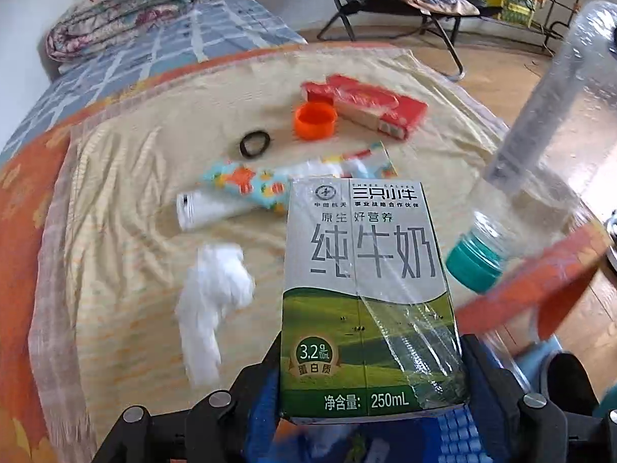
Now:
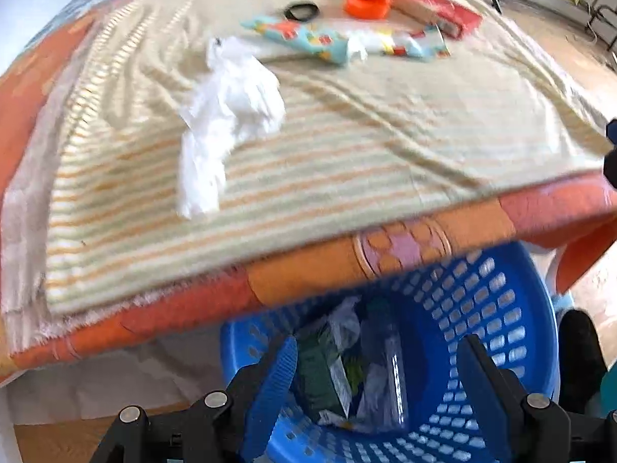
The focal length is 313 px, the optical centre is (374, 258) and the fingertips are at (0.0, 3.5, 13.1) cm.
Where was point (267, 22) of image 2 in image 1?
[225, 172]
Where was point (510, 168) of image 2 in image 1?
[456, 288]
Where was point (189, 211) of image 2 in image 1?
[199, 381]
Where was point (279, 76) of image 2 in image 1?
[244, 239]
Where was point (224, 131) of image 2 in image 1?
[209, 315]
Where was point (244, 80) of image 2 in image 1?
[216, 273]
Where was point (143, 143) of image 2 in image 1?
[145, 312]
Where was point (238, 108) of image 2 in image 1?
[216, 297]
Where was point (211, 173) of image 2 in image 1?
[208, 351]
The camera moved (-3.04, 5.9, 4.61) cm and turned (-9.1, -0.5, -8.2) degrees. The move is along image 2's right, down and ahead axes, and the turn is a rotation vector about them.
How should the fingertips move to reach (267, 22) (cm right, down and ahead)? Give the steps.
In image 1: (225, 172)
Lens distortion: too large to triangulate
Estimated depth ≈ 19.1 cm
Right of the camera ≈ -8.8 cm
Down from the camera ≈ -19.3 cm
Offset = (right, down, depth) - fingertips = (-8.8, -19.3, 19.1) - (0.0, 3.5, 13.1) = (-8.8, -22.8, 6.0) cm
Is that point where the fingertips would close? no
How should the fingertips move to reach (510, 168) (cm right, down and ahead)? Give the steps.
In image 1: (456, 288)
Lens distortion: too large to triangulate
Estimated depth ≈ 20.6 cm
Right of the camera ≈ 9.9 cm
Down from the camera ≈ -6.5 cm
Offset = (right, down, depth) - fingertips = (9.9, -6.5, 20.6) - (0.0, 3.5, 13.1) = (9.9, -10.0, 7.5) cm
Is that point where the fingertips would close? no
